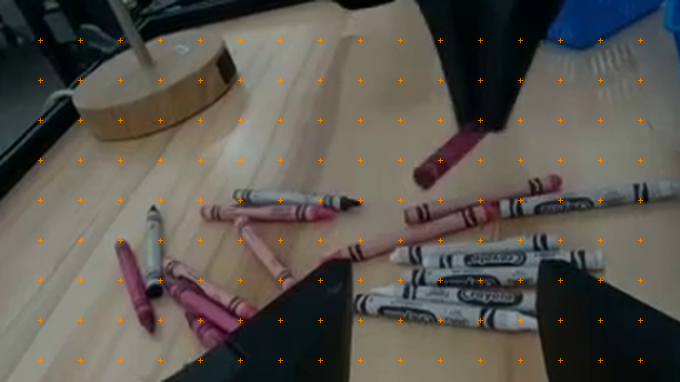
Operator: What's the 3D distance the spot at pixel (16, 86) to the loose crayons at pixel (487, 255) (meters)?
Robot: 3.559 metres
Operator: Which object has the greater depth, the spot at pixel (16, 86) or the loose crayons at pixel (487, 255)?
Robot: the spot at pixel (16, 86)
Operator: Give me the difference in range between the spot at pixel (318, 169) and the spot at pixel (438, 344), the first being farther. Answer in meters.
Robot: 0.144 metres
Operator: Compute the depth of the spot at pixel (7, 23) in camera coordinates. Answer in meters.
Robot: 3.624 metres
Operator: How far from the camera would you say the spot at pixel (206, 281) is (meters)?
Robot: 0.354 metres
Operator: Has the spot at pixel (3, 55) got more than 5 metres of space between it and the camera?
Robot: no
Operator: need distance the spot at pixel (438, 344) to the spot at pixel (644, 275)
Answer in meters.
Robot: 0.094 metres
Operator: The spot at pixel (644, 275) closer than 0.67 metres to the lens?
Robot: yes
